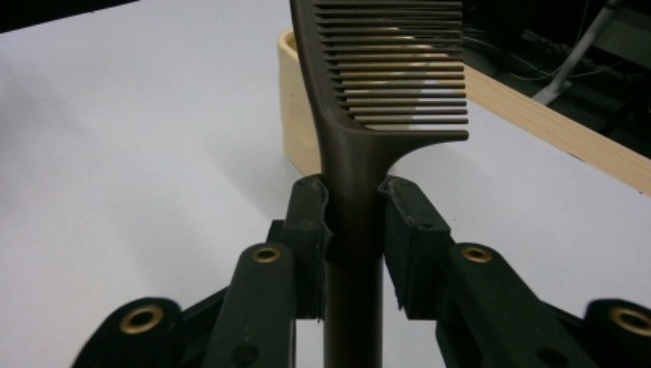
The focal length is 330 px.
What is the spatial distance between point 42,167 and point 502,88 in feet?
1.63

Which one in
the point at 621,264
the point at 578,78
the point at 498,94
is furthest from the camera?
the point at 578,78

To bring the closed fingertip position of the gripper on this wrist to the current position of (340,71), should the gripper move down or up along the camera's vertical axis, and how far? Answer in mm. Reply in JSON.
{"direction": "up", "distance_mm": 39}

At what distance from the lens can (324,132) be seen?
9.5cm

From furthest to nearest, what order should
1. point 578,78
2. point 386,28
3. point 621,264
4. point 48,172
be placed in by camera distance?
point 578,78 > point 48,172 > point 621,264 > point 386,28

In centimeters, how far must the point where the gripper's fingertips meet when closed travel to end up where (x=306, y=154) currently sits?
14.6

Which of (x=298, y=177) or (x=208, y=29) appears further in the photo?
(x=208, y=29)

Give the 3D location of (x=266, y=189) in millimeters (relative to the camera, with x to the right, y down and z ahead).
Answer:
(-48, 5, 276)

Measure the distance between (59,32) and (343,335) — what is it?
1.679ft

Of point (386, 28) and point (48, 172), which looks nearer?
point (386, 28)

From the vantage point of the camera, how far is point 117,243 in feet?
0.78

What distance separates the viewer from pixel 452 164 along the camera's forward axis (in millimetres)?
303

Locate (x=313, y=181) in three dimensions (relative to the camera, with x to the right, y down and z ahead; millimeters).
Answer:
(-3, -1, 99)

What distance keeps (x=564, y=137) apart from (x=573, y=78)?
159.0 cm

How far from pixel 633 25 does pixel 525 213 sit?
4.621 ft

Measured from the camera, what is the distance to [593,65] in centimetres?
155.6

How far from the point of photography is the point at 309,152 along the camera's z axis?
249 millimetres

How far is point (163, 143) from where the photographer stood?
303mm

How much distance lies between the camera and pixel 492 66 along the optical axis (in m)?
1.65

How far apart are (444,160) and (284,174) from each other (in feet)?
0.48

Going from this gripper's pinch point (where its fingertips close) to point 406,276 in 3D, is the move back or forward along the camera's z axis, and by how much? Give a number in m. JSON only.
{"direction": "back", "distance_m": 0.037}

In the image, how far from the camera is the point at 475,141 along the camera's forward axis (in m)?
0.32

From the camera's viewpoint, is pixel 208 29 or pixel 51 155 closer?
pixel 51 155

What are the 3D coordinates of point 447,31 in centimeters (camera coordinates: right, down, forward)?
(3.5, -4.4, 9.5)

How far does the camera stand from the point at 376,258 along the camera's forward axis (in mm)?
94

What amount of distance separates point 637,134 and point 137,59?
1.80m

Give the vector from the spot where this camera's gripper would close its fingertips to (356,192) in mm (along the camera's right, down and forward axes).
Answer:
(0, -4, -20)
